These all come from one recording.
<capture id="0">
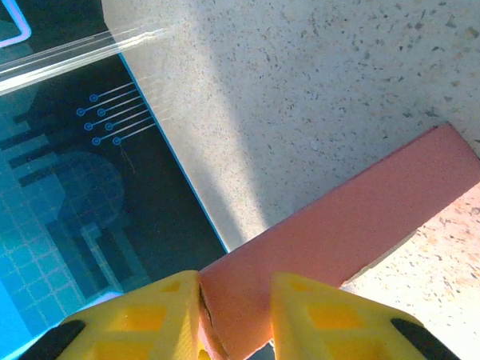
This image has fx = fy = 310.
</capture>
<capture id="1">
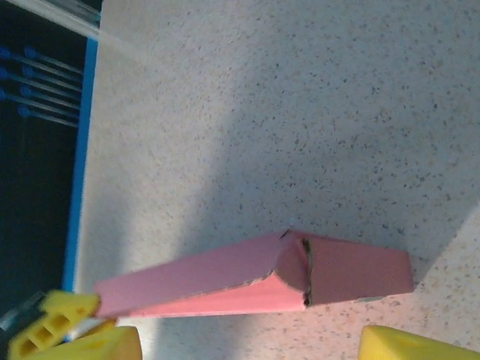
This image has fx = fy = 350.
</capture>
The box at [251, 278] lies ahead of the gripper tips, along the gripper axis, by 0.05 m.
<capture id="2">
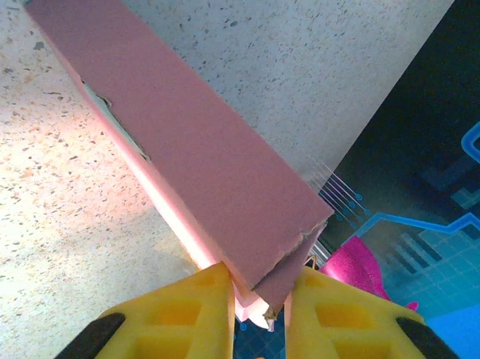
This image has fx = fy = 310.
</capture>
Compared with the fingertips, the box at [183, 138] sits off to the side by 0.02 m to the left.
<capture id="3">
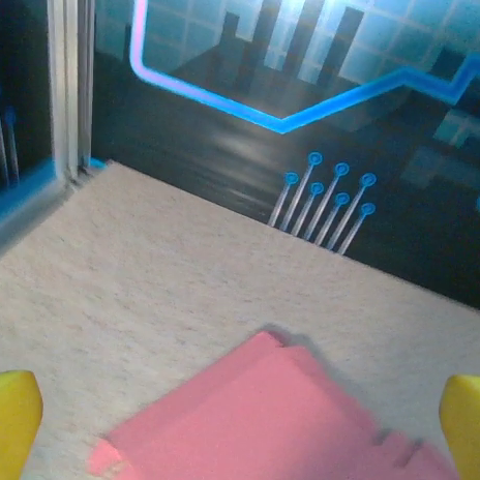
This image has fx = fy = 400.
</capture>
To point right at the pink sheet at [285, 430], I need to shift 0.04 m to the right and 0.25 m down.
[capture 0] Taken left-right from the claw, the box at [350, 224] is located 0.04 m to the right.
